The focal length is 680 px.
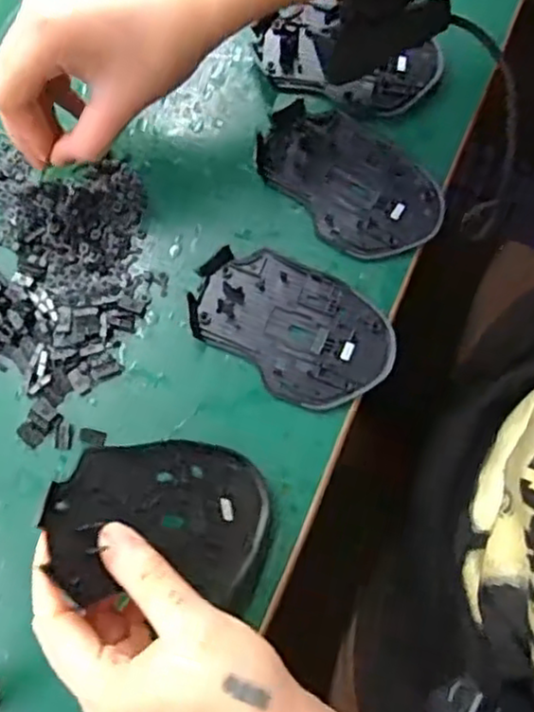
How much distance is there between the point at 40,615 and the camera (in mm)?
284

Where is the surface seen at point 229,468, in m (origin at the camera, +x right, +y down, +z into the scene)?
(-0.020, 0.057, 0.347)

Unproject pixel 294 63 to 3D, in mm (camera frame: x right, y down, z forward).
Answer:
(17, -186, 429)

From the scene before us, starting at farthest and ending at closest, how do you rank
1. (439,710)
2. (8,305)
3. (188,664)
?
1. (8,305)
2. (439,710)
3. (188,664)

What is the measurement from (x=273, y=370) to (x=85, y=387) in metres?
0.10

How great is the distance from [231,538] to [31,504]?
109 mm

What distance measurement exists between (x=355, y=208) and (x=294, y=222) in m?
0.04

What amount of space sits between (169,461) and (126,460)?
0.073ft

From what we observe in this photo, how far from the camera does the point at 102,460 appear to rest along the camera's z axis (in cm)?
31.5

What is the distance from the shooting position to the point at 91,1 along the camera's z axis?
0.994 feet

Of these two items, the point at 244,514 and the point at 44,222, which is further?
the point at 44,222

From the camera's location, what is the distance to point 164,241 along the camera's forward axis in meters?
0.40

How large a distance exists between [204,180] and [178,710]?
0.932ft

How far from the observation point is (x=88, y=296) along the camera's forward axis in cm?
38.2

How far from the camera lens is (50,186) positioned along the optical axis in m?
0.39

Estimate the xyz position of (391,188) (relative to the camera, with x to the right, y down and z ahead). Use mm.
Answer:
(74, -102, 412)

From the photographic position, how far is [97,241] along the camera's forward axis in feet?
1.28

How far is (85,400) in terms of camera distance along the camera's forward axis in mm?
369

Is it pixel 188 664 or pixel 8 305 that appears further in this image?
pixel 8 305

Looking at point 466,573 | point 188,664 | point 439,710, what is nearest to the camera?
point 188,664

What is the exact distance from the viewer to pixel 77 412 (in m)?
0.37

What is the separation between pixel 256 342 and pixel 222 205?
0.290ft

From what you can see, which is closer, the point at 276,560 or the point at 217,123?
the point at 276,560
